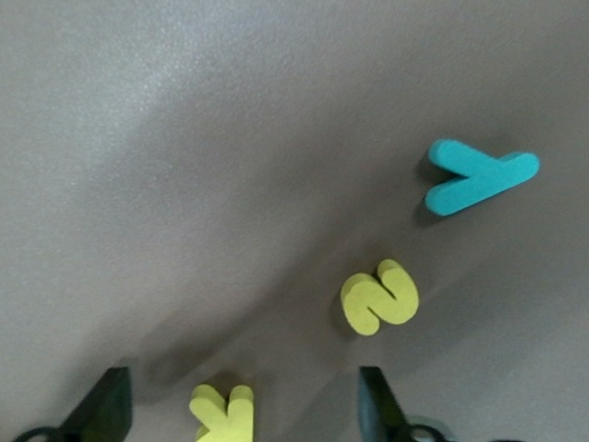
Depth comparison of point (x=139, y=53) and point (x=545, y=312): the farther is point (x=545, y=312).
